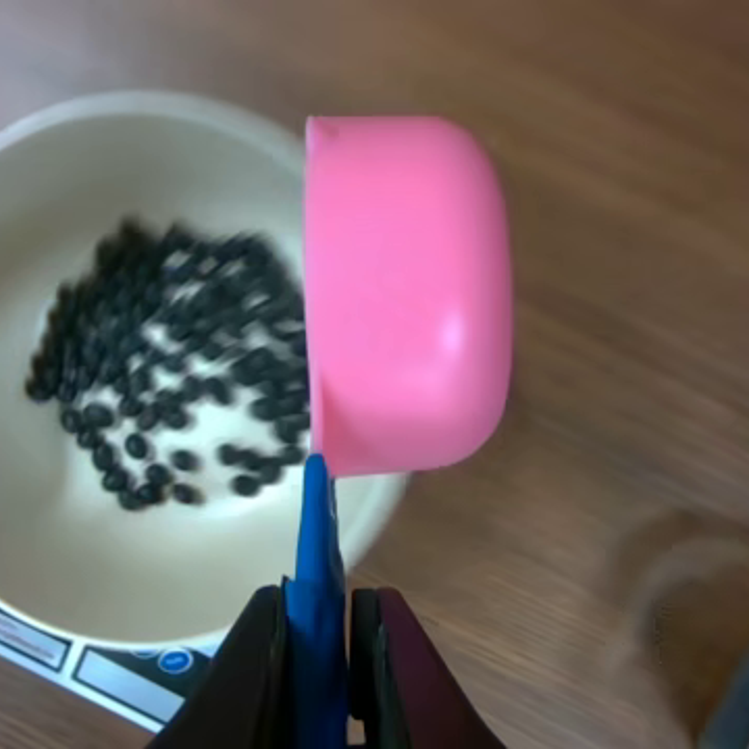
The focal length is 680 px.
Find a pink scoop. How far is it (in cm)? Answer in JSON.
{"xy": [406, 273], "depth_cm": 10.9}
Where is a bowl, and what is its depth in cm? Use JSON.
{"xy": [123, 579], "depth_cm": 23.9}
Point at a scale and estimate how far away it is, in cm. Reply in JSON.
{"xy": [138, 683], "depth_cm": 29.5}
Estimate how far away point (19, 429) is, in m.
0.259
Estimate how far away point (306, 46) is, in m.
0.300
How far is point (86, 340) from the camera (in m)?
0.264
